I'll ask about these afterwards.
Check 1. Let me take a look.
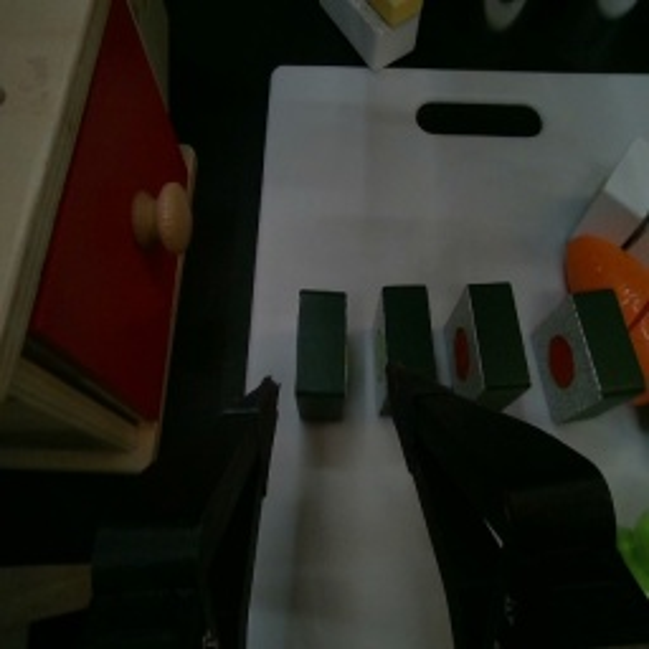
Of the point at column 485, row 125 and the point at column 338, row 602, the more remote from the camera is the point at column 485, row 125.
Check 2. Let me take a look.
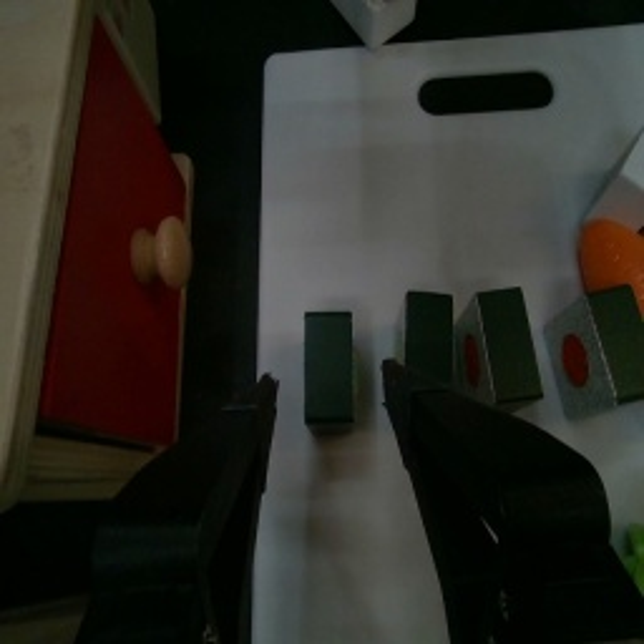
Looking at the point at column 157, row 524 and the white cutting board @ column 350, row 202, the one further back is the white cutting board @ column 350, row 202.
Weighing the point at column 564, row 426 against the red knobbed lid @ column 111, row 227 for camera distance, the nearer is the red knobbed lid @ column 111, row 227.
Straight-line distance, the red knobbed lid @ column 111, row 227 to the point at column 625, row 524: 24.1cm.
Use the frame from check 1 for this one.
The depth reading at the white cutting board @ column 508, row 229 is 22.7cm.
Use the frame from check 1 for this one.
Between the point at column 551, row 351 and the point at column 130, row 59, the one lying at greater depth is the point at column 551, row 351.
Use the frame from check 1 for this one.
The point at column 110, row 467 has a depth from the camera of 18.3cm.
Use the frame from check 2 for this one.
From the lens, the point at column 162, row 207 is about 19.1cm away.
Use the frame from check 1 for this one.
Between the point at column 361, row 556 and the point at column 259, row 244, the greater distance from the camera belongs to the point at column 259, row 244.
